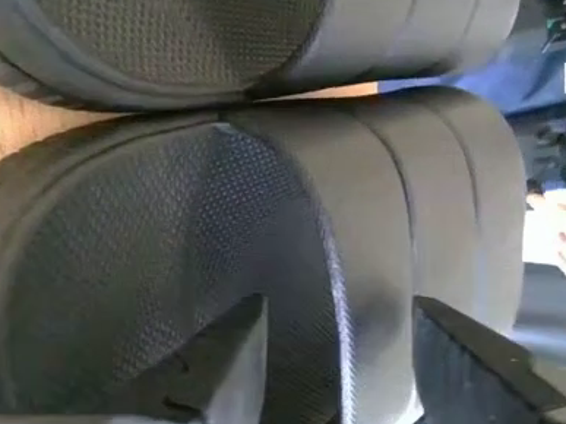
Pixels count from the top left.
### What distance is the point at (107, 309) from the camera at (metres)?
About 0.089 metres.

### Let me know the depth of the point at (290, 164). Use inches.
Approximately 3.9 inches.

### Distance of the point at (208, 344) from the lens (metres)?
0.077 metres or so.

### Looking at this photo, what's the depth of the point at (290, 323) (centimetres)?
Looks like 10.9 centimetres.

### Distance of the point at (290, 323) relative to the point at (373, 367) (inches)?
Just about 0.8 inches.

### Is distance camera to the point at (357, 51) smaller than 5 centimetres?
no

